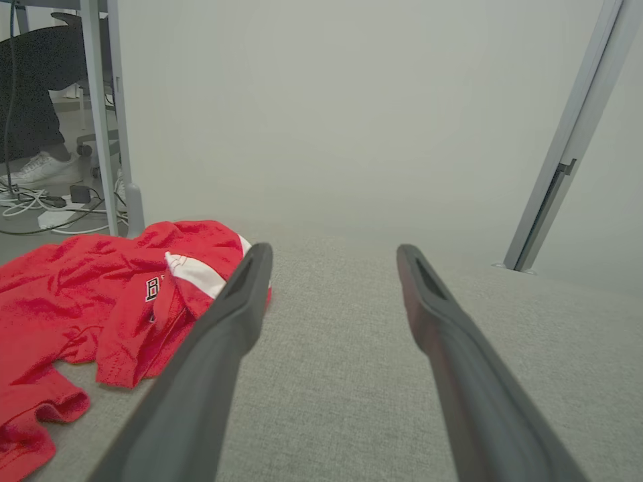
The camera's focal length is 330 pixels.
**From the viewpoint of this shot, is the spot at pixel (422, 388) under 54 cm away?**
yes

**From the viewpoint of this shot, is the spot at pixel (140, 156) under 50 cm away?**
no

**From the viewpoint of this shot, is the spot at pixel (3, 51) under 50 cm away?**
no

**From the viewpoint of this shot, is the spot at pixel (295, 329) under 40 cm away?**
yes

